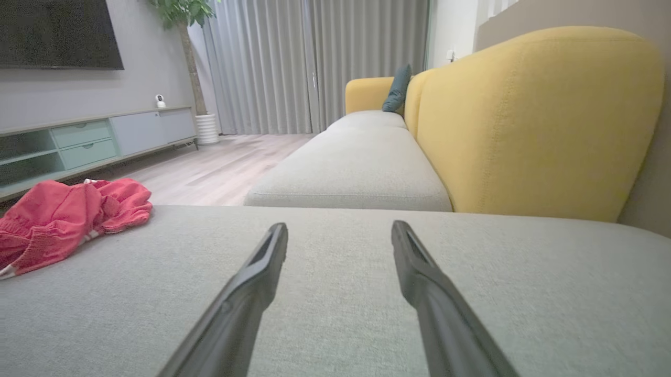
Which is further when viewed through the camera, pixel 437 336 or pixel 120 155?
pixel 120 155

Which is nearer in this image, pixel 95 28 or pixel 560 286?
pixel 560 286

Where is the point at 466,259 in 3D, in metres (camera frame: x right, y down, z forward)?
(0.156, 0.060, 0.307)

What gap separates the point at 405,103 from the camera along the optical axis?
224.2cm

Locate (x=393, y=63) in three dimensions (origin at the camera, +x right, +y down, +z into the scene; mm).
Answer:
(753, -1918, 3363)

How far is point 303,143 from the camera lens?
124.93 inches

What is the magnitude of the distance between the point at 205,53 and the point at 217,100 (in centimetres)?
64.1

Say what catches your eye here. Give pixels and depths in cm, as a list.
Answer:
- garment [63, 220]: 37.5 cm
- low cabinet [94, 142]: 192.9 cm

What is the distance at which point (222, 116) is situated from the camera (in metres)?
3.994

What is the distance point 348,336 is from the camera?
220mm

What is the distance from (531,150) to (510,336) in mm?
412

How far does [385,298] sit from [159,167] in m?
2.773

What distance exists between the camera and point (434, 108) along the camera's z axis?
1043 millimetres

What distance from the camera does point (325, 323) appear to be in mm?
233

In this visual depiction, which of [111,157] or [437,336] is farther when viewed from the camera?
[111,157]

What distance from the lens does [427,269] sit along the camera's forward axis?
0.082m

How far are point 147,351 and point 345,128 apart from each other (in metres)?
1.506

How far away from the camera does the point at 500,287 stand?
262 millimetres
